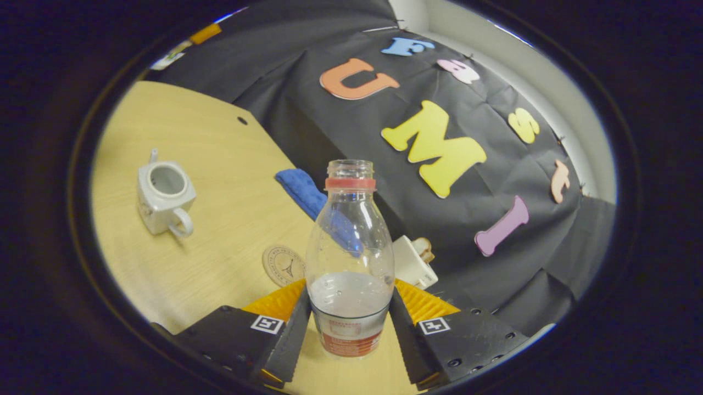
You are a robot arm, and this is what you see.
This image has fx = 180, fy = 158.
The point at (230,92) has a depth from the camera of 0.61 m.
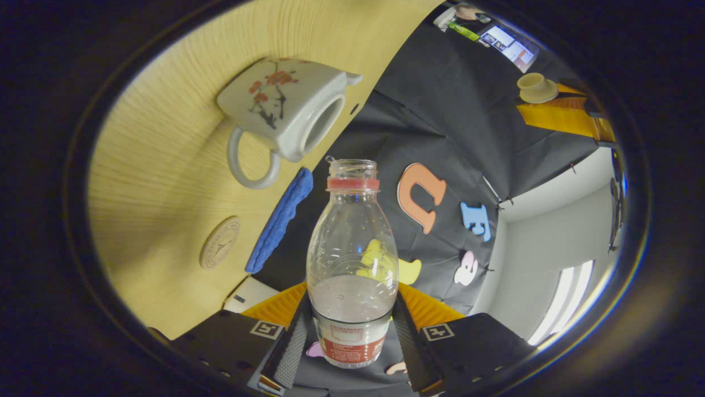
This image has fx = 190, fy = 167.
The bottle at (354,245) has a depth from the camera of 0.10 m.
